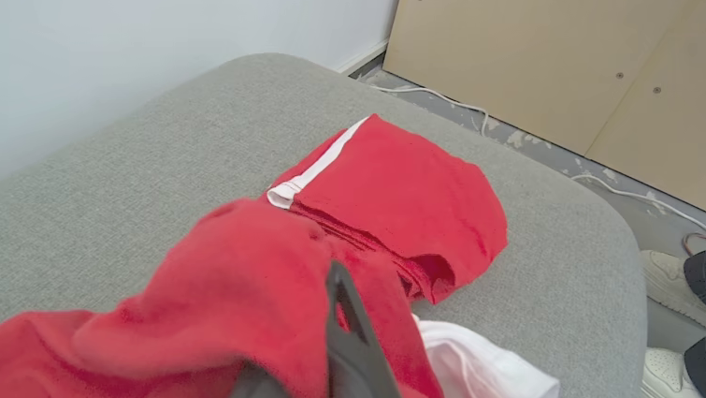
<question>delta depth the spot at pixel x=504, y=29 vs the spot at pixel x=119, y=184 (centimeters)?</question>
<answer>approx. 91.3 cm</answer>
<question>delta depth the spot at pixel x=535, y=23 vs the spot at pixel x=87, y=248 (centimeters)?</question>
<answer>approx. 95.1 cm</answer>
